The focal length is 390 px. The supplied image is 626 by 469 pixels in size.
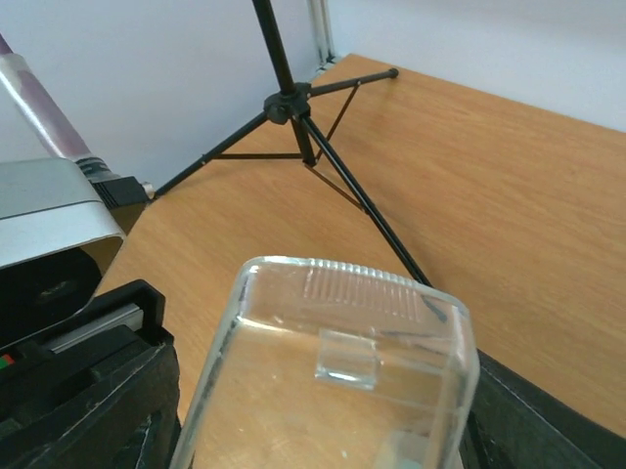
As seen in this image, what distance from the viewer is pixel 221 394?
0.076m

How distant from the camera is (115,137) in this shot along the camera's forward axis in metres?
0.607

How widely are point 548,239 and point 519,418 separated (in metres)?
0.479

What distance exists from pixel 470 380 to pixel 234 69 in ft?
2.418

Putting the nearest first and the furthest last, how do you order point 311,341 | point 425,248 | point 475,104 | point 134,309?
1. point 311,341
2. point 134,309
3. point 425,248
4. point 475,104

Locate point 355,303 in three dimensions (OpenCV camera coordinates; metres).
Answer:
(0.009, 0.014, 0.075)

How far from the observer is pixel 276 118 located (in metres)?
0.474

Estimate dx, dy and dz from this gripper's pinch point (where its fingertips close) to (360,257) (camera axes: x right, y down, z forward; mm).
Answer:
(65, 0, 407)

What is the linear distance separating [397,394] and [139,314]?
0.109 m

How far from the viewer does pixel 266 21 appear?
41.1cm

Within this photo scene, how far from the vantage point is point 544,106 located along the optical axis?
601 millimetres

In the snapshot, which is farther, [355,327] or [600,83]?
[600,83]

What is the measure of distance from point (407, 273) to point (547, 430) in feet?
1.402

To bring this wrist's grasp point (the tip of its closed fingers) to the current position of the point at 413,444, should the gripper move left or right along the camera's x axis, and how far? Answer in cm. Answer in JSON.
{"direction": "right", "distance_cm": 1.9}

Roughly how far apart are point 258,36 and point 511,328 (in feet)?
2.110

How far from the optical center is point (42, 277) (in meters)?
0.083

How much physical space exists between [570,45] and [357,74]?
14.15 inches

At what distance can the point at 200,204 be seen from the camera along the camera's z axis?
61.6 cm

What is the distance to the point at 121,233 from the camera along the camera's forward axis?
0.090 meters

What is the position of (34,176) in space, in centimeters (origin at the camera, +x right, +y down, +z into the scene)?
(-5.7, -1.2, 7.9)

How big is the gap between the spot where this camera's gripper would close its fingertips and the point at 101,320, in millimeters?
83

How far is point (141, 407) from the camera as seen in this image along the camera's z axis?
7.6 cm

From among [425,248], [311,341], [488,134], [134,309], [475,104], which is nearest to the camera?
[311,341]

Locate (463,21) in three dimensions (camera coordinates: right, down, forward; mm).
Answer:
(241, -331, 600)

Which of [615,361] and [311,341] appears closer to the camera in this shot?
[311,341]

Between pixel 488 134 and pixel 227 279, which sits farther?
pixel 488 134

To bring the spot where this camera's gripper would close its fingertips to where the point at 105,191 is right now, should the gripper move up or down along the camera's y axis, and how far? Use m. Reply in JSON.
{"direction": "up", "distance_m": 0.044}
